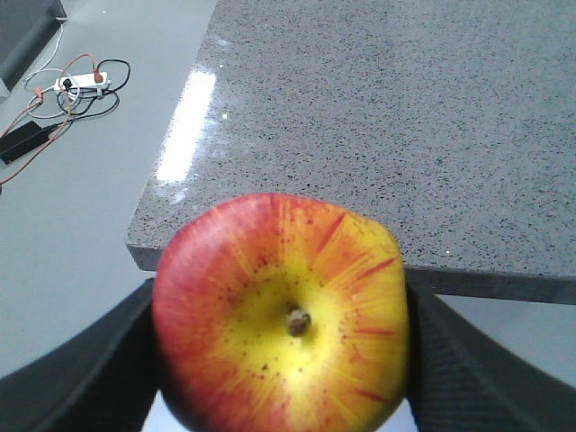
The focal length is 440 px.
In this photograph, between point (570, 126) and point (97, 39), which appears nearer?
point (570, 126)

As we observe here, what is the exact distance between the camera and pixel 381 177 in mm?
390

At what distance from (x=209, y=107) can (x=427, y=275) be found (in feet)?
0.888

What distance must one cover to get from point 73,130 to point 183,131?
1491mm

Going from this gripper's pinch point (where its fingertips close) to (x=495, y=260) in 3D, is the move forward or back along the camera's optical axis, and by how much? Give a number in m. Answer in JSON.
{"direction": "forward", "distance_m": 0.214}

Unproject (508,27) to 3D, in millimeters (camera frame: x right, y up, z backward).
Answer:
(268, 212, -538)

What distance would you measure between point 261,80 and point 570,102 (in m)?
0.316

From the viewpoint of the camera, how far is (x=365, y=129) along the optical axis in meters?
0.431

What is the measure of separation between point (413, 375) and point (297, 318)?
3.1 centimetres

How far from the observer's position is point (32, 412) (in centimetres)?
6.7

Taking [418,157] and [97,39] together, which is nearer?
[418,157]

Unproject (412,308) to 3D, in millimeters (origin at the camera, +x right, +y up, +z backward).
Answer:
(29, -24, -102)

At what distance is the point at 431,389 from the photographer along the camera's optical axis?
0.232 feet

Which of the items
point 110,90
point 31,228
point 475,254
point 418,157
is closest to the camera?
point 475,254

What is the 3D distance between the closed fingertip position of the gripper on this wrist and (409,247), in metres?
0.243

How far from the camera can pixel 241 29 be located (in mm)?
555

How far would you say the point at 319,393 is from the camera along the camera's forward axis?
9.1 centimetres

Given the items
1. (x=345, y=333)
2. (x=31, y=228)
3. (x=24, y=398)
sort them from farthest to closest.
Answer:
(x=31, y=228), (x=345, y=333), (x=24, y=398)

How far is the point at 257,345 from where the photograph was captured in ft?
0.317

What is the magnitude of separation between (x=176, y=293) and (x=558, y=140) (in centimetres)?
42.6

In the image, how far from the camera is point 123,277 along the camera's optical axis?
51.42 inches

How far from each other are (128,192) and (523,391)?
5.118 feet

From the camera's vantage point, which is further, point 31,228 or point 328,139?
point 31,228

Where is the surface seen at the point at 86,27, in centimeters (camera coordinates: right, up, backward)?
(-98.3, 86.4, -220.0)

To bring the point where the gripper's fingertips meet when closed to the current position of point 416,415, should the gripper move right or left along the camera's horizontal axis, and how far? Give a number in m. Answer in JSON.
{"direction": "right", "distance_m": 0.029}

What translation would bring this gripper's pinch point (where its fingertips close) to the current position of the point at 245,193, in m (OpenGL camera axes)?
(-0.035, 0.038, -0.252)

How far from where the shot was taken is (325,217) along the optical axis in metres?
0.106
